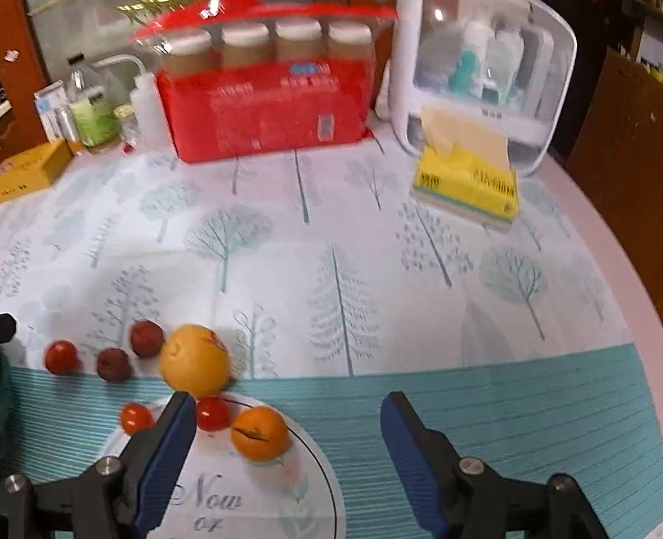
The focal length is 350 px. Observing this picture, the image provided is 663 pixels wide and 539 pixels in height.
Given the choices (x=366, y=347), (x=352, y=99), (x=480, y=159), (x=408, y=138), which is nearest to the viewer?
(x=366, y=347)

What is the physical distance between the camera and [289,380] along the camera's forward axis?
262 millimetres

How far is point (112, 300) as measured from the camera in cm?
29.7

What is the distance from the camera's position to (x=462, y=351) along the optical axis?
0.289 meters

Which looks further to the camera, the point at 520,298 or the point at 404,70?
the point at 404,70

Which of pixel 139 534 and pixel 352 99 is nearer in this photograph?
pixel 139 534

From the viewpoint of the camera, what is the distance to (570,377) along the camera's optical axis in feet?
0.899

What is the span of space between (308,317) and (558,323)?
27.1cm

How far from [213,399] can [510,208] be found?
0.375 m

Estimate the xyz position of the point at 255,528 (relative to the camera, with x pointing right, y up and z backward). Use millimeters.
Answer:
(-48, -177, -184)

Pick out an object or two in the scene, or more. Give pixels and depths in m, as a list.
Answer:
- table [400,285]: 0.332 m

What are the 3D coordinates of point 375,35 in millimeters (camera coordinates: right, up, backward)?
(68, 314, -382)

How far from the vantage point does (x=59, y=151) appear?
0.451m

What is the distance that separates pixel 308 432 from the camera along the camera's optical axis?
235 mm

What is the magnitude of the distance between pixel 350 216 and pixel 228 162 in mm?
202

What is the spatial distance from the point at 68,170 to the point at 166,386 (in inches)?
19.15

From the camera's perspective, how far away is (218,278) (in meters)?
0.324

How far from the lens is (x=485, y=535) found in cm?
5.0
